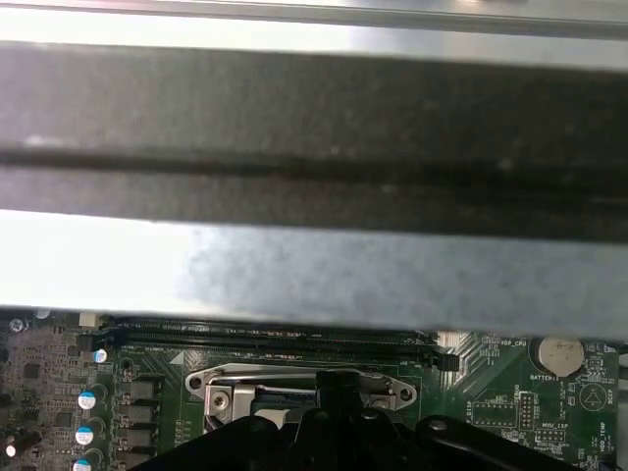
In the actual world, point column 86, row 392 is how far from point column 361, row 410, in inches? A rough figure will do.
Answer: 5
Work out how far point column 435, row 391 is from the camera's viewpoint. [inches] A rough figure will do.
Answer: 7
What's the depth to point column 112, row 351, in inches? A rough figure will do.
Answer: 7
